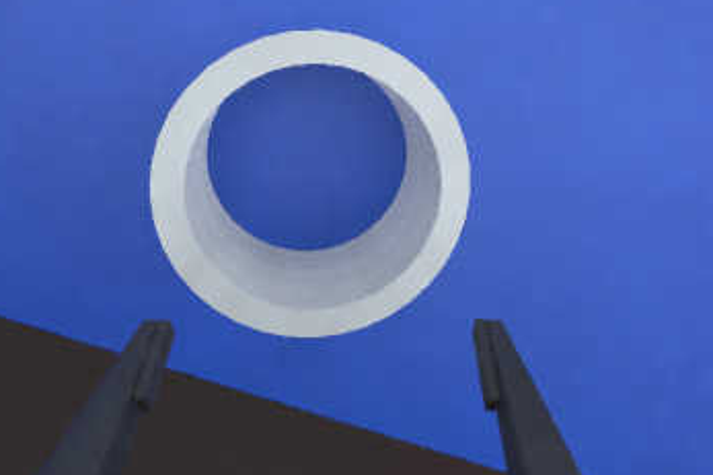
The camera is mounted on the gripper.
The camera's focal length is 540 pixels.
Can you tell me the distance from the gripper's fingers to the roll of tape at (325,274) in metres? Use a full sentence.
Distance from the claw tips to the roll of tape is estimated at 0.077 m.
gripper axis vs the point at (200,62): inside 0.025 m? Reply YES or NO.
NO
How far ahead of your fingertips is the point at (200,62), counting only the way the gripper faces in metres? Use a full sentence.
The approach depth from the fingertips to the point at (200,62) is about 0.103 m.
